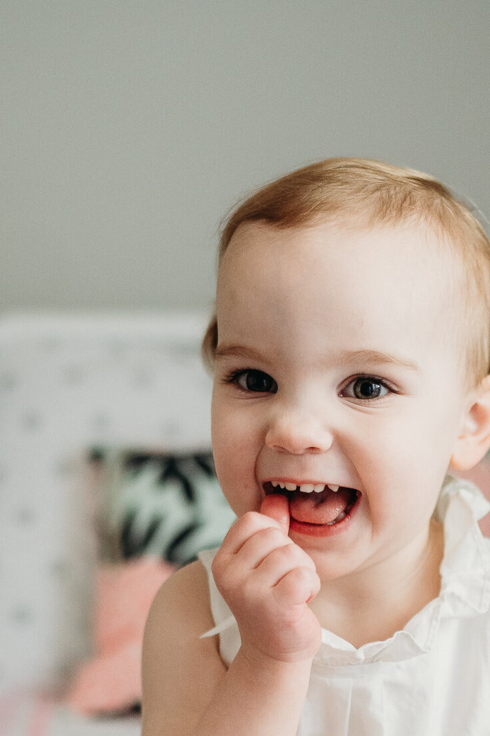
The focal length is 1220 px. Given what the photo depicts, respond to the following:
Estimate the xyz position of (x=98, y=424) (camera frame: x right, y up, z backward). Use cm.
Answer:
(-21, -8, -174)

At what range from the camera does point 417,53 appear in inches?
78.7

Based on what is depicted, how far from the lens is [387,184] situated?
0.72 metres

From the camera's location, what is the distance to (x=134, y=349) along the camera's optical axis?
6.07 ft

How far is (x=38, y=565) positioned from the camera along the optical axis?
168cm

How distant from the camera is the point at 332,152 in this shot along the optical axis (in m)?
2.03

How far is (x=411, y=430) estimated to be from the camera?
0.69 meters

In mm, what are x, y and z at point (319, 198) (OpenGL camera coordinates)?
(42, 94, -701)

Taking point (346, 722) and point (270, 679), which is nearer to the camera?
point (270, 679)

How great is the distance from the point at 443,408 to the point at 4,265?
4.58ft

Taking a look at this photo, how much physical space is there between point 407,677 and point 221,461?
19cm

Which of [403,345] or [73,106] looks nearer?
[403,345]

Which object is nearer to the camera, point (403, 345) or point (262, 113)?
point (403, 345)

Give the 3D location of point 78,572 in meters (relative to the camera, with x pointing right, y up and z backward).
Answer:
(-0.23, -0.28, -1.69)

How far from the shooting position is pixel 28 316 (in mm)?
1902

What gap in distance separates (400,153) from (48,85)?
56 cm

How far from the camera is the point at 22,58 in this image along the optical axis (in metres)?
2.00

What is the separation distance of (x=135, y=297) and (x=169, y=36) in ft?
1.34

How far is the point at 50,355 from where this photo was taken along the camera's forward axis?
181 centimetres

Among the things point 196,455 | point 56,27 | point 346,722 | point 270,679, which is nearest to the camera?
point 270,679

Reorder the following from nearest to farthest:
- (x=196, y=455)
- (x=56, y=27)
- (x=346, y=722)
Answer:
(x=346, y=722) < (x=196, y=455) < (x=56, y=27)

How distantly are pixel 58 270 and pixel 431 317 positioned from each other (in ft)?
4.50

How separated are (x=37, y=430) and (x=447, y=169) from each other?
79 centimetres
